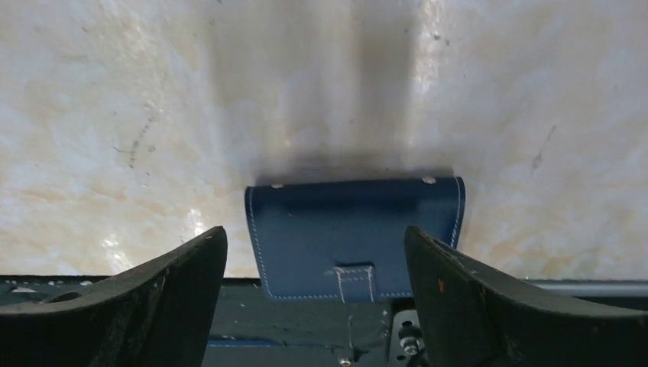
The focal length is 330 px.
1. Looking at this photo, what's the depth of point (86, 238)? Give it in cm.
Looks like 19.9 cm.
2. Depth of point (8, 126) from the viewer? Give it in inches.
6.2 in or so.
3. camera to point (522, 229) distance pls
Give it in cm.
Estimated at 18.4 cm.
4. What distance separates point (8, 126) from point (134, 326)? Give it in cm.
Estimated: 15.1 cm.
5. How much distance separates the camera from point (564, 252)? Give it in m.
Somewhere near 0.193 m.
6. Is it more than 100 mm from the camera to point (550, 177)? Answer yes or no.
yes
